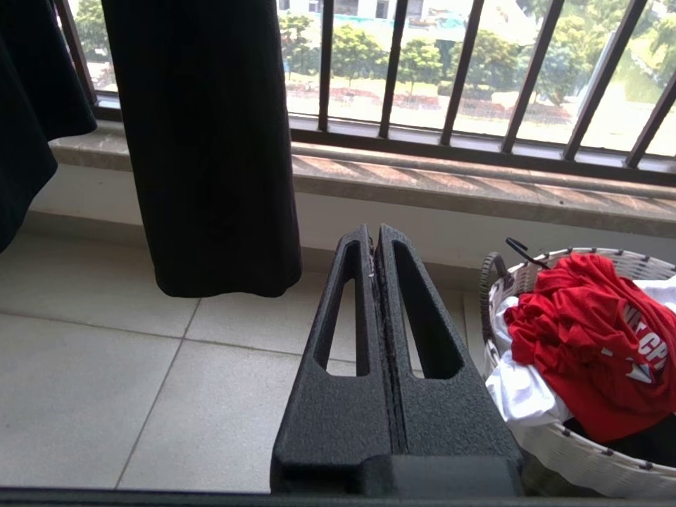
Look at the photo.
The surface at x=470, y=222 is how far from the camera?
around 101.3 cm
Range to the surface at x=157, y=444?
around 83.3 cm
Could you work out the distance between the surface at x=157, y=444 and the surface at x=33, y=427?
around 24.0 cm
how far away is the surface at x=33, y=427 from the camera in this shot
around 84.6 cm
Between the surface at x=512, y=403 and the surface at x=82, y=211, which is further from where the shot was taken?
the surface at x=82, y=211
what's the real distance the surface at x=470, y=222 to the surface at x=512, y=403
around 53.7 cm
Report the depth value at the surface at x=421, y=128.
around 103.3 cm
